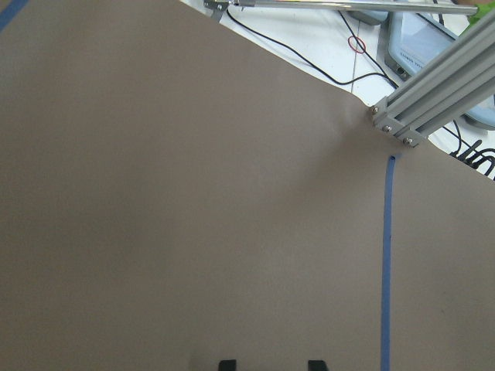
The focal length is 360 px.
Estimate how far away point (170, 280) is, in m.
0.264
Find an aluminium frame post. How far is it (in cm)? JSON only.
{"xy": [433, 101], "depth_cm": 38.2}
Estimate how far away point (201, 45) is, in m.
0.373
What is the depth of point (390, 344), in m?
0.319
